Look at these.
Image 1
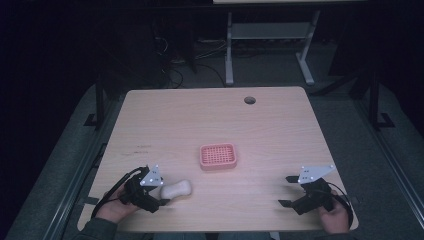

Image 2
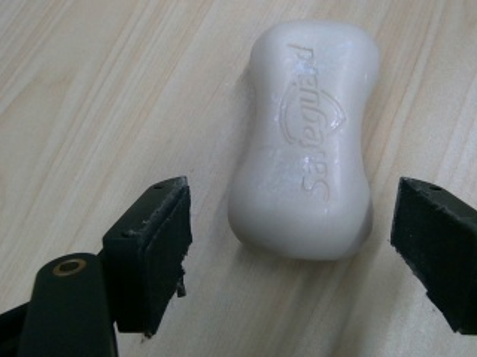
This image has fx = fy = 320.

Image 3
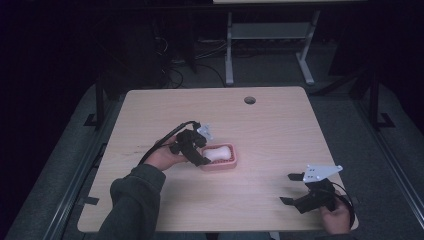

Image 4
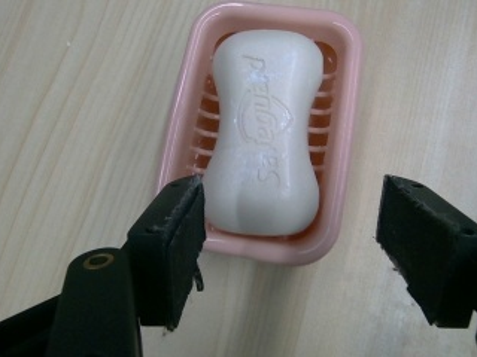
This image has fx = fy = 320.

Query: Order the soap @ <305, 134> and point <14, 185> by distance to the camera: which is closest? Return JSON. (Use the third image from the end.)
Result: {"answer": "soap @ <305, 134>"}
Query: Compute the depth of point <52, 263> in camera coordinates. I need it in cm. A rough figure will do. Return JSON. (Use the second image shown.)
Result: {"answer_cm": 7}
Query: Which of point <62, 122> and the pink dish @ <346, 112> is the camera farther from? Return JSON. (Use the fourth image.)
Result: {"answer": "point <62, 122>"}
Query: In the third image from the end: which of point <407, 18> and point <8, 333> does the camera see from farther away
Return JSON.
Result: {"answer": "point <407, 18>"}
